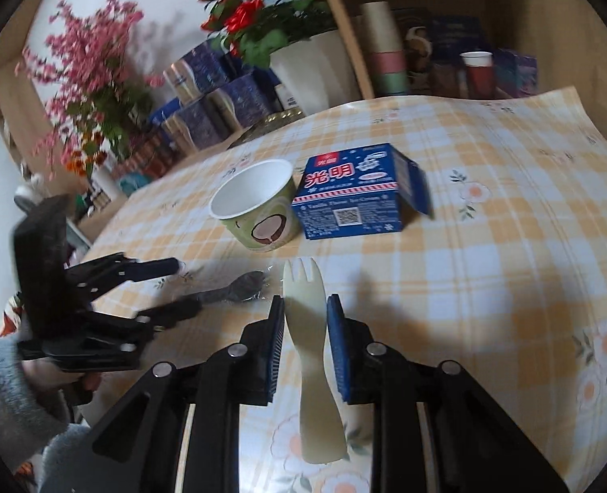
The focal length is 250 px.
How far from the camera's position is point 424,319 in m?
0.13

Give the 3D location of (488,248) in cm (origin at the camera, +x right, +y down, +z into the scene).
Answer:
(13.4, 0.2, 14.3)

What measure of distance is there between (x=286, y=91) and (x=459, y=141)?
58.0 cm

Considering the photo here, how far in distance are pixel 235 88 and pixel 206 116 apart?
0.413 ft

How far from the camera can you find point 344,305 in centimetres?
16.2

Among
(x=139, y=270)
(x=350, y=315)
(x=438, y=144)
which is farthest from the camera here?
(x=438, y=144)

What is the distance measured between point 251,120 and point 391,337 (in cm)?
74.4

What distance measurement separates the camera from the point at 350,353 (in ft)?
0.25

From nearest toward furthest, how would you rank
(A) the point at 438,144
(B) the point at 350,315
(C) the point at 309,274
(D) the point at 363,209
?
1. (C) the point at 309,274
2. (B) the point at 350,315
3. (D) the point at 363,209
4. (A) the point at 438,144

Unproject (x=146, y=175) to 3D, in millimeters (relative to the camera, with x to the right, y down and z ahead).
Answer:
(-542, -243, 703)

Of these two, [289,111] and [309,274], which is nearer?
[309,274]

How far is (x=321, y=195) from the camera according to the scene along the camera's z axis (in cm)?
18.6

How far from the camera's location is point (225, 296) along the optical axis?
0.21m

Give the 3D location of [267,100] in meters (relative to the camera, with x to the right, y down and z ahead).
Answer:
(-0.108, -0.435, 0.643)

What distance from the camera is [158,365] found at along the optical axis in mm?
64

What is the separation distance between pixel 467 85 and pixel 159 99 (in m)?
1.14

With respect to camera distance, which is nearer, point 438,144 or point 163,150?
point 438,144

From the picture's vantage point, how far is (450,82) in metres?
0.34

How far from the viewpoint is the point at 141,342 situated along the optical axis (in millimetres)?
135

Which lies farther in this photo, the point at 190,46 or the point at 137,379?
the point at 190,46

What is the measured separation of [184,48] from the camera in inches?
24.73

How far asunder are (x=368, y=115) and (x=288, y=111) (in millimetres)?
361

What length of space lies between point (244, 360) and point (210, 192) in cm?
35.5
